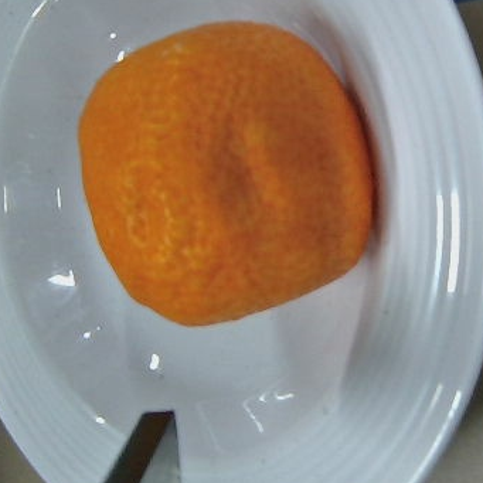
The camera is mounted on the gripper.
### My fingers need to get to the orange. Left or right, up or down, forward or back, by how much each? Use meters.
left 0.032 m, up 0.063 m, back 0.016 m

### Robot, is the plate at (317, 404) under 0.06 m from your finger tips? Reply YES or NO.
YES

